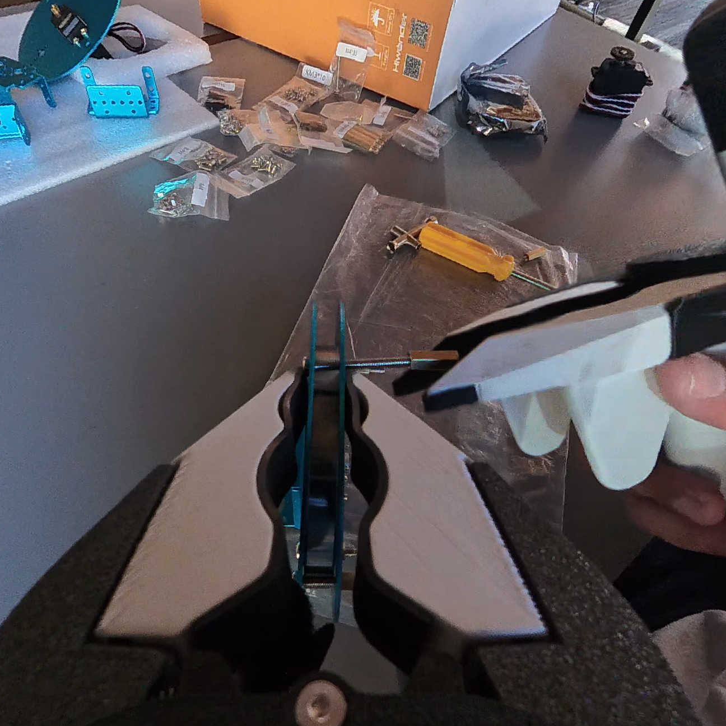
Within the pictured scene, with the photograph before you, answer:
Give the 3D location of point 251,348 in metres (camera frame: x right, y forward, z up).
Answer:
(-0.070, 0.277, 0.007)

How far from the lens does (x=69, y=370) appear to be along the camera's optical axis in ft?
0.820

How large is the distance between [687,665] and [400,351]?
212 mm

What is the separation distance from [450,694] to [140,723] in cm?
3.6

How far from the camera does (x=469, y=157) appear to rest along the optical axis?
1.404ft

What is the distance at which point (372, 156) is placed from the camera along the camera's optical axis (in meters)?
0.413

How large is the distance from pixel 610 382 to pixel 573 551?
3.14 inches

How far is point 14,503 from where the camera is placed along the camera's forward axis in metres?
0.202

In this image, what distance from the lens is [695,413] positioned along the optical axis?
0.465 ft

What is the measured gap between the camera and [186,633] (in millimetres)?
57

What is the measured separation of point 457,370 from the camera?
0.135 metres

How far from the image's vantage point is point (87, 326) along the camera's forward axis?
27.0cm

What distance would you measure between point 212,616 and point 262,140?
399 millimetres

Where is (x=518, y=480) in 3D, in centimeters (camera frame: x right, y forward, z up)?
(8.4, 24.8, -6.6)

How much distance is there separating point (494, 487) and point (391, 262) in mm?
266

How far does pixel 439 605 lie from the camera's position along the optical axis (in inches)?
2.53

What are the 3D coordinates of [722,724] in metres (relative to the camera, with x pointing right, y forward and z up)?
(0.154, 0.190, -0.157)

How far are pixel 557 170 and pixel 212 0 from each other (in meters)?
0.393
